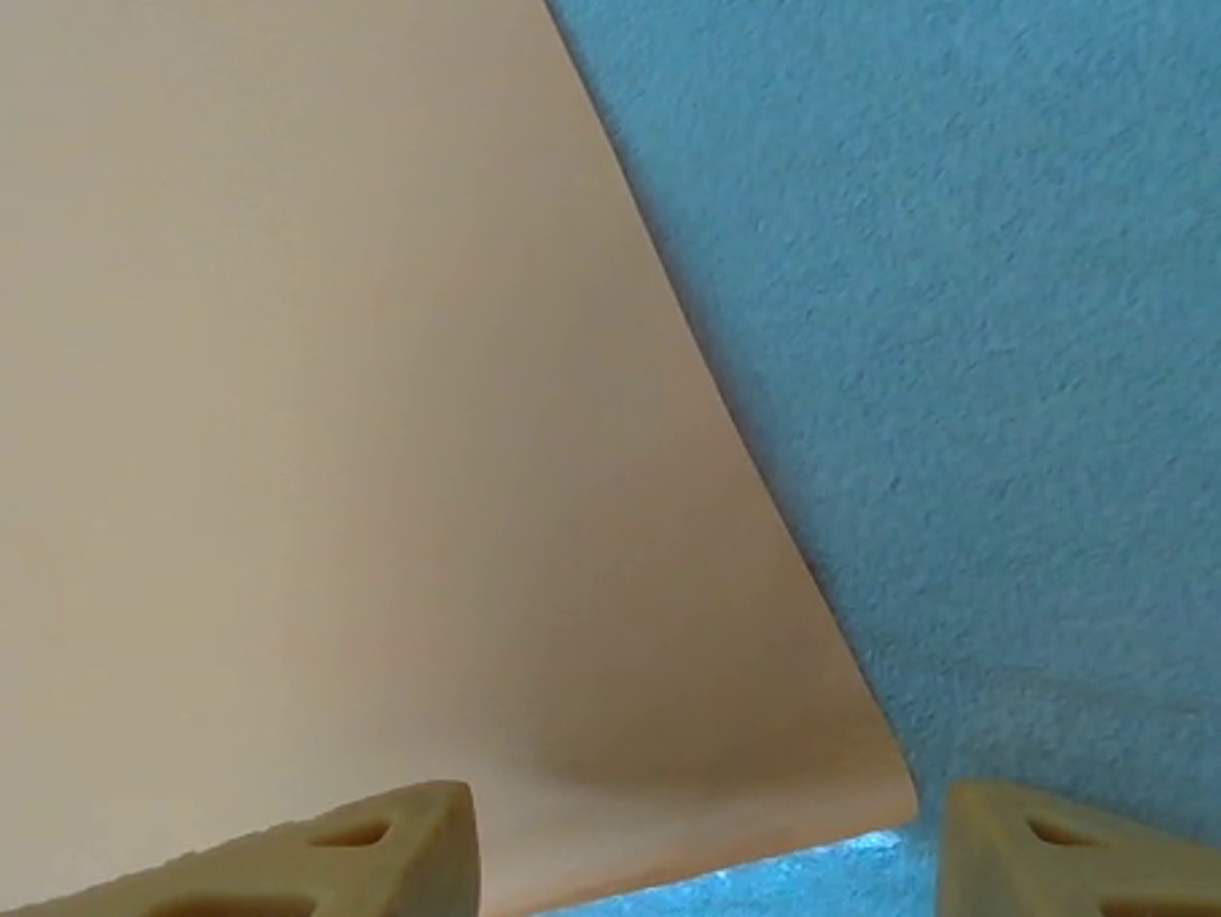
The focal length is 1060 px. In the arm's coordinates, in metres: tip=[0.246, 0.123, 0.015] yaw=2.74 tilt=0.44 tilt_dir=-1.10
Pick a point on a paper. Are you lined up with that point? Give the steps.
Paper: at (299, 469)
Where the gripper would land: (732, 798)
Error right in the picture ≈ -0.047 m
Error up in the picture ≈ 0.028 m
Picture right, in the arm's axes = (cos(yaw), sin(yaw)) = (cos(2.74), sin(2.74)) = (-0.920, 0.391)
Picture up, in the arm's axes = (-sin(yaw), cos(yaw)) = (-0.391, -0.920)
Move = error right × picture right + error up × picture up = -0.047 × (-0.920, 0.391) + 0.028 × (-0.391, -0.920) = (0.032, -0.044) m
Target = tip + move = (0.246, 0.123) + (0.032, -0.044) = (0.278, 0.079) m
Distance to move = √(0.032² + (-0.044)²) = 0.054 m
Lined up (within 0.02 m)? 0.054 ≥ 0.02, so no
